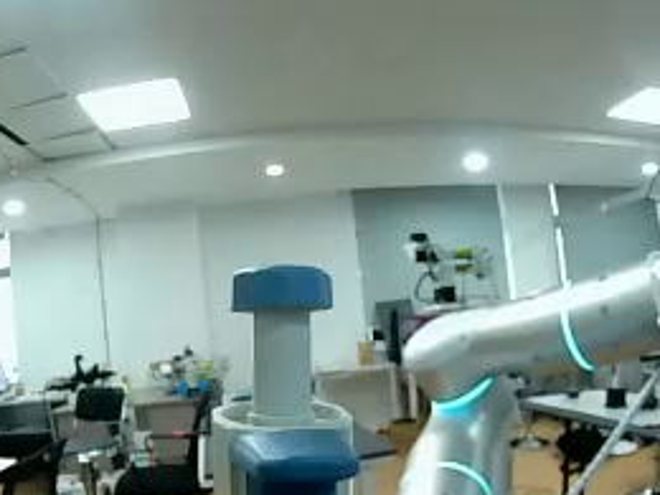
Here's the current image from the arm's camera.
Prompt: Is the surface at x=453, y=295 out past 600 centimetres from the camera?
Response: no

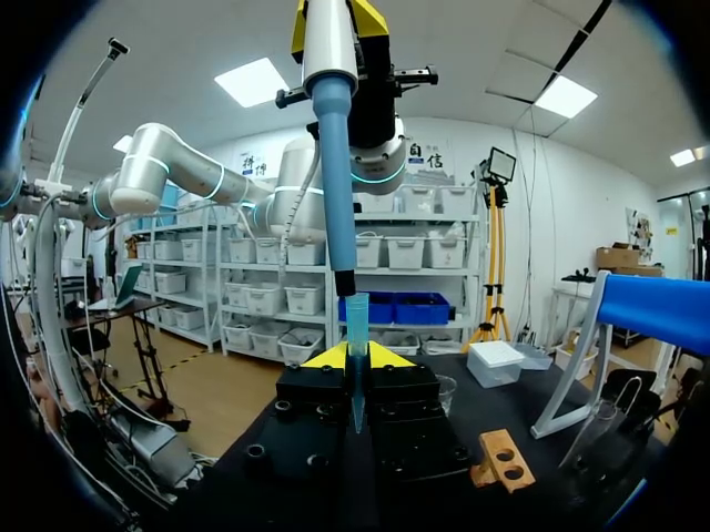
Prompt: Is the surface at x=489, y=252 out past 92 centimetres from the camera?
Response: yes

